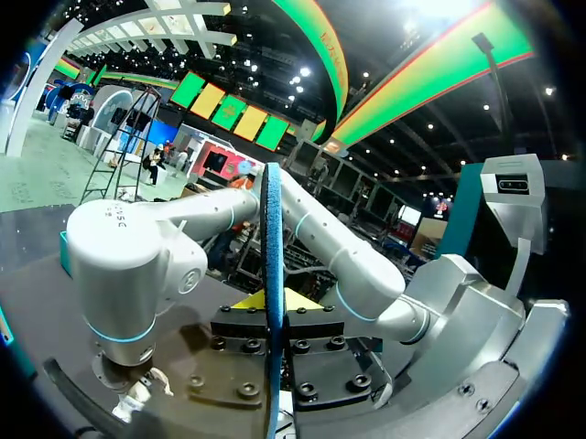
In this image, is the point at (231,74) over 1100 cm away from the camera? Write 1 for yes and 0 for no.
0
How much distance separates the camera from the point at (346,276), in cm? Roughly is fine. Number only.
34
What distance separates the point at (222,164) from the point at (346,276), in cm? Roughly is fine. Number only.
680
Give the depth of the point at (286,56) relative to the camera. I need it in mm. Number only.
3947
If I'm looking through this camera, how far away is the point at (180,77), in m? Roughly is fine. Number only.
5.81
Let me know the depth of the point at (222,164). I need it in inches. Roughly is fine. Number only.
251
